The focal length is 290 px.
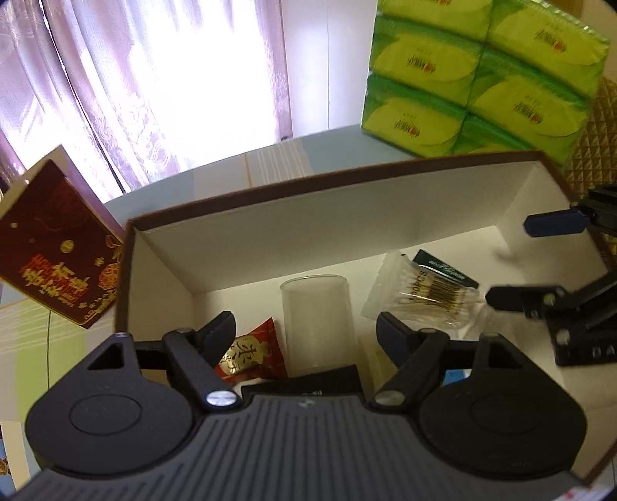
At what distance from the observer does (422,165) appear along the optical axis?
172 mm

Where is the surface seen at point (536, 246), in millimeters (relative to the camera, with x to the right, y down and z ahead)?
(222, -2, 217)

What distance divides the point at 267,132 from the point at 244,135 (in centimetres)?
10.2

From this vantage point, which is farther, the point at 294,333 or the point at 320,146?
the point at 320,146

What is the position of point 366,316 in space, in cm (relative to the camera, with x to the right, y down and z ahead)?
(4.8, 5.6, 23.1)

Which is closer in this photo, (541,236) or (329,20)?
(541,236)

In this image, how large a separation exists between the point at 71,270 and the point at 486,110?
41.1 centimetres

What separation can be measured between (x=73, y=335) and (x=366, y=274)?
0.31 metres

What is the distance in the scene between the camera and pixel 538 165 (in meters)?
0.19

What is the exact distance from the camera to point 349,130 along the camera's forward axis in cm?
36.6

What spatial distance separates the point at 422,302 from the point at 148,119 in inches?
43.49

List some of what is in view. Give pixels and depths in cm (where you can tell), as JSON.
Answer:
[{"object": "clear plastic cup", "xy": [318, 320]}, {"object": "red gift box", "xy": [58, 251]}, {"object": "red candy packet", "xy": [253, 353], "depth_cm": 19.5}, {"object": "tabletop", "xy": [270, 170], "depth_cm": 32.7}]

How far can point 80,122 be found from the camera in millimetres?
720

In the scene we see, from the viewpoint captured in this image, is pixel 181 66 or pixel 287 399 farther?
pixel 181 66

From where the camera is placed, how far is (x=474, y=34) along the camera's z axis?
192mm

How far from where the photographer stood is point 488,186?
205 mm

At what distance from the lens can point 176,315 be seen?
19.0 centimetres

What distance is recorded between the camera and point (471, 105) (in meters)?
0.24
